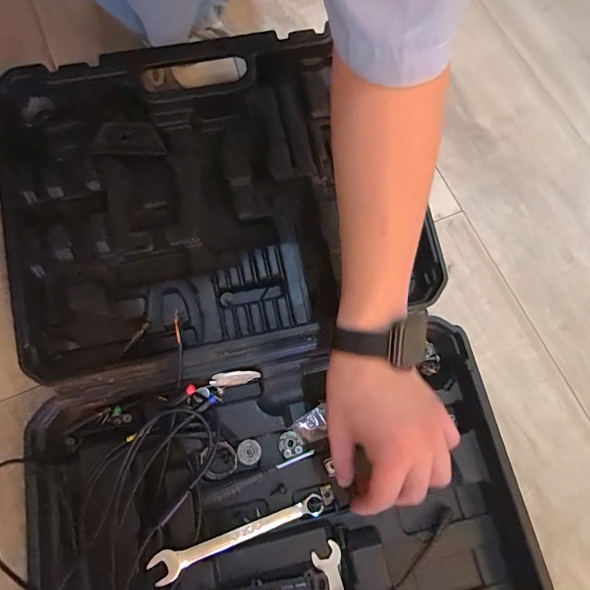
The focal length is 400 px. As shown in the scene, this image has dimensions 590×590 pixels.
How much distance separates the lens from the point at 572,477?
400mm

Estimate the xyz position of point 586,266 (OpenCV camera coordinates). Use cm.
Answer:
(34.3, -3.3, 46.9)

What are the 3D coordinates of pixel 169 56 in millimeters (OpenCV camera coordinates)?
(-133, -252, 422)

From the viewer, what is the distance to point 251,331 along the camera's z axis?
1.332 ft

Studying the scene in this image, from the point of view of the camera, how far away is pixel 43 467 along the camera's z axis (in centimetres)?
35.1

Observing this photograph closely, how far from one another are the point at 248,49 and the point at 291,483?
0.448 meters

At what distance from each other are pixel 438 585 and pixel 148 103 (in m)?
0.553

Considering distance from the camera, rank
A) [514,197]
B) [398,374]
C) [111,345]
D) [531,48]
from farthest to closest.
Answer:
[531,48], [514,197], [111,345], [398,374]

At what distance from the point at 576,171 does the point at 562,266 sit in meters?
0.136

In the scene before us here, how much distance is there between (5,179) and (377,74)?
0.380 m

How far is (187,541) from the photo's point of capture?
0.347 meters

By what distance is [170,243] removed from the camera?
1.352ft

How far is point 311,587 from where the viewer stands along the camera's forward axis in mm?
339

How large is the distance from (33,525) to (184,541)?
12.6 centimetres

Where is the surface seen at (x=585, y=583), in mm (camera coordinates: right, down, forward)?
(271, 270, 372)

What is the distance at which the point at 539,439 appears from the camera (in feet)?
1.340

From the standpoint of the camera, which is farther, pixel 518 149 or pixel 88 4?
pixel 88 4

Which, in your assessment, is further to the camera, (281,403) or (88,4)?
(88,4)

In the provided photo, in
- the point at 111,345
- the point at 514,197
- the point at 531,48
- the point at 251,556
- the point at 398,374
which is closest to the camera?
the point at 398,374

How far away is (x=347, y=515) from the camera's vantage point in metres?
0.374

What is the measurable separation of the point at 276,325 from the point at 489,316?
241 millimetres

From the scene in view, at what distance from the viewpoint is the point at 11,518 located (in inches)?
14.99

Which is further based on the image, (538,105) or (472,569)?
(538,105)
